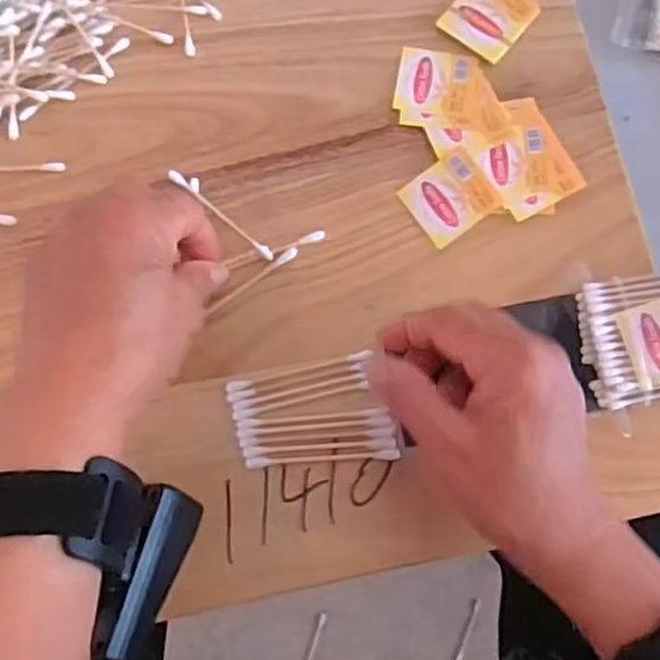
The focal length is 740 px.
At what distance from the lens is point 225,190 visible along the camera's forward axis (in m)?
0.391

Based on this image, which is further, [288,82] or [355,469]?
[288,82]

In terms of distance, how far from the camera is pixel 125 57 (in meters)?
0.411

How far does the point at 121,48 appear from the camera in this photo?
410 millimetres

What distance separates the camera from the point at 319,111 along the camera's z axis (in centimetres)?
39.4

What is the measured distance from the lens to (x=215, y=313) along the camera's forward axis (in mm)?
375

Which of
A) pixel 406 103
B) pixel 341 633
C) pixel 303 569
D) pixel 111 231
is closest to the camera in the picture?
pixel 111 231

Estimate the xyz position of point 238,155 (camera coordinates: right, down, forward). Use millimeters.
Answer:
(-46, -92, 391)

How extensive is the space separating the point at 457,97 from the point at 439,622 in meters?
0.634

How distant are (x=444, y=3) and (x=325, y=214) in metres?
0.140

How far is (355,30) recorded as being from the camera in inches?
15.88

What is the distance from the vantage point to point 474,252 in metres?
0.376

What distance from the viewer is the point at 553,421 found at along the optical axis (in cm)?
28.5

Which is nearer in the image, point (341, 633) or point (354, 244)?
point (354, 244)

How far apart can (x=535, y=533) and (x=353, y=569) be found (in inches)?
4.21

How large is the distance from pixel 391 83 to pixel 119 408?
22.7cm

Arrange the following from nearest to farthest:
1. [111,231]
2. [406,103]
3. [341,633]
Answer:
1. [111,231]
2. [406,103]
3. [341,633]

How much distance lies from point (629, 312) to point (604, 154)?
3.55 inches

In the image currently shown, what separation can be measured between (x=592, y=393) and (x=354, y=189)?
0.159 metres

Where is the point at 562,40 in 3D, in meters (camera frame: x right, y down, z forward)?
(0.128, -0.159, 0.388)

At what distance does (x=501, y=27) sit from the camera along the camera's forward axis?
39.1 centimetres

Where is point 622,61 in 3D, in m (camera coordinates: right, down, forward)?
(0.181, -0.166, 0.433)

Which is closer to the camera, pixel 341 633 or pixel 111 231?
pixel 111 231
